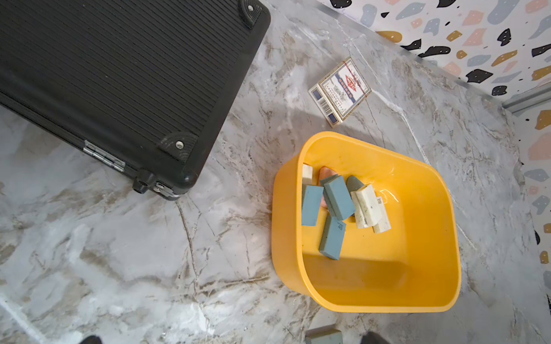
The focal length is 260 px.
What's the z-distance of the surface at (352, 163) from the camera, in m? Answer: approximately 0.346 meters
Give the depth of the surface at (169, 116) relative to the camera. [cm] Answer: approximately 20.0 centimeters
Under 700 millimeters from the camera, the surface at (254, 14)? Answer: yes
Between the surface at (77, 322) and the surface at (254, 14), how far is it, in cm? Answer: approximately 29.7 centimeters
